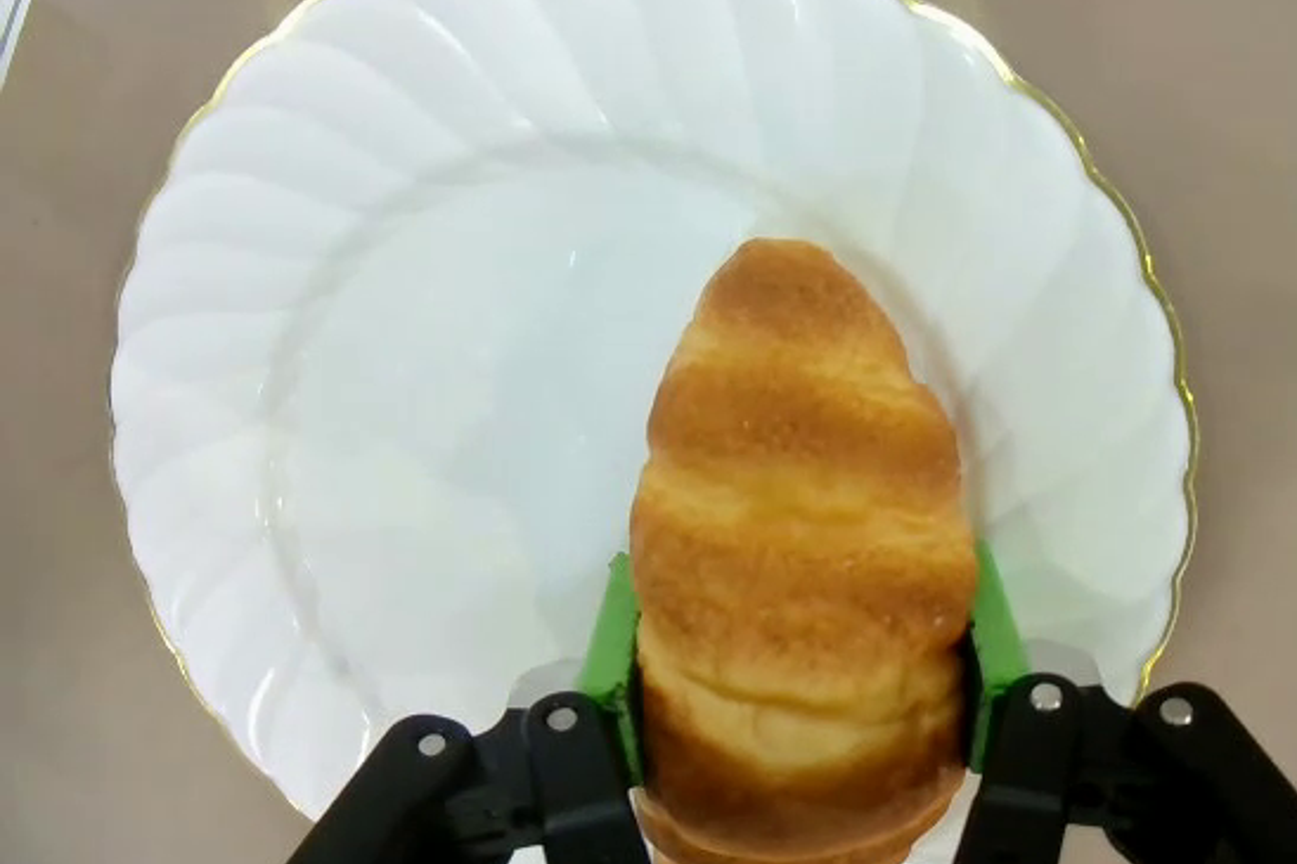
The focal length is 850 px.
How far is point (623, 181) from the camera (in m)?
0.144
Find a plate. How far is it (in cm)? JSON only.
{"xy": [356, 370], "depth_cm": 15.7}
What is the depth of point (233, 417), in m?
0.159
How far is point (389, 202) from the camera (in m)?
0.148
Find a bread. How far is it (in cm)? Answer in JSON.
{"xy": [801, 533], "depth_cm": 11.0}
